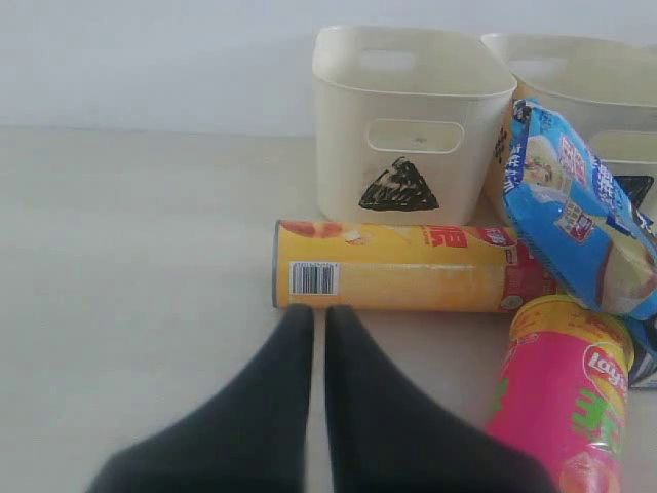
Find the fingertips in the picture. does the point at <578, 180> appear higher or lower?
higher
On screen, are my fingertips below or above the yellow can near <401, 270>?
below
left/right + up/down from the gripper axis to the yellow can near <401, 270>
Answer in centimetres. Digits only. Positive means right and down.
(4.9, 7.7)
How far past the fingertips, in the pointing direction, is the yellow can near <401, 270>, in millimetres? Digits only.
205
